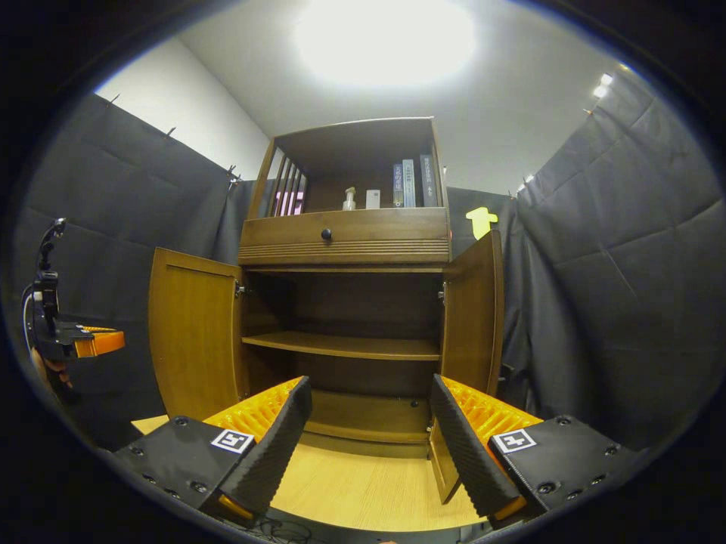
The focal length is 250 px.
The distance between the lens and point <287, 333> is 75.6 cm.
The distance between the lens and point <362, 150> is 82.5 cm.
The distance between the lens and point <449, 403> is 10.4 cm.
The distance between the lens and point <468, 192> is 130.8 cm.
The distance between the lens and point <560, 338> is 75.5 cm.
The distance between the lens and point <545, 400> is 71.5 cm.
